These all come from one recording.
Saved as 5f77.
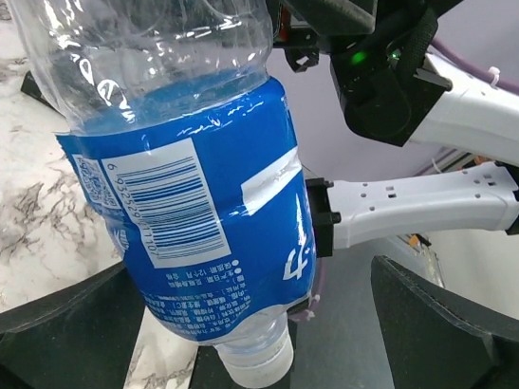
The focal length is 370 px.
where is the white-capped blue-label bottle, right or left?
left
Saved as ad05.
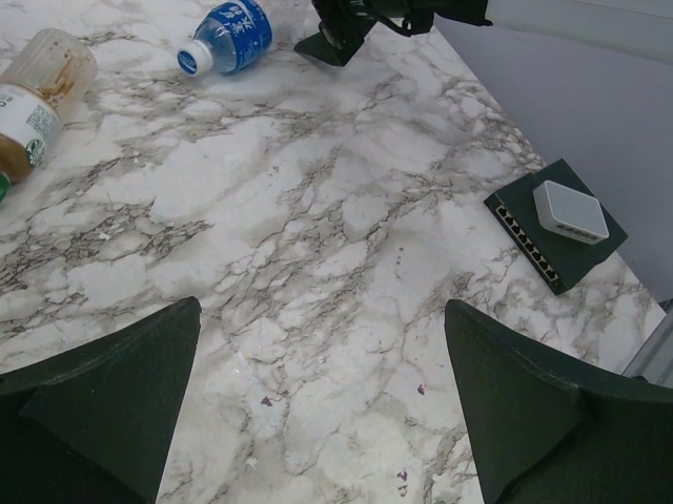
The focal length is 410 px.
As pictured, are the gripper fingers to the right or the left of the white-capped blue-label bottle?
right
